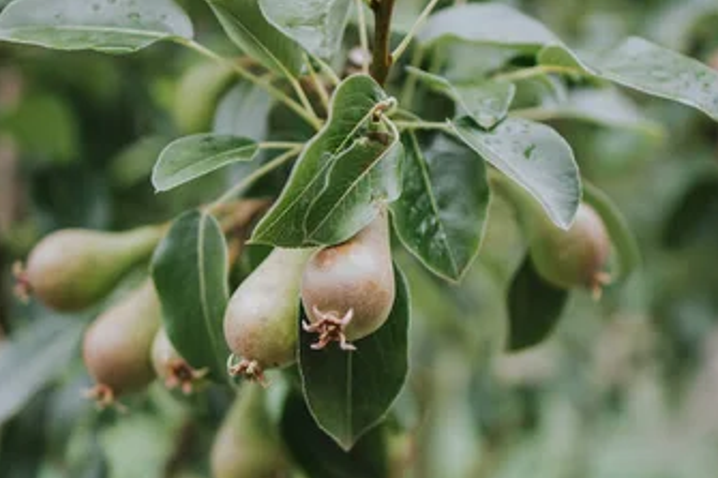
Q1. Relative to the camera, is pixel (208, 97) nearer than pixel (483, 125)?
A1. no

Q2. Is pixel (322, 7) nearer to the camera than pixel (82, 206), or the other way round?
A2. pixel (322, 7)

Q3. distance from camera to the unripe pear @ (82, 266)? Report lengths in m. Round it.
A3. 0.43 metres

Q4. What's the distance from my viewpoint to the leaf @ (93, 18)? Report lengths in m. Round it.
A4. 0.39 metres

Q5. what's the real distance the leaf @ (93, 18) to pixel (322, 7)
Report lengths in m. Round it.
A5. 0.07 metres

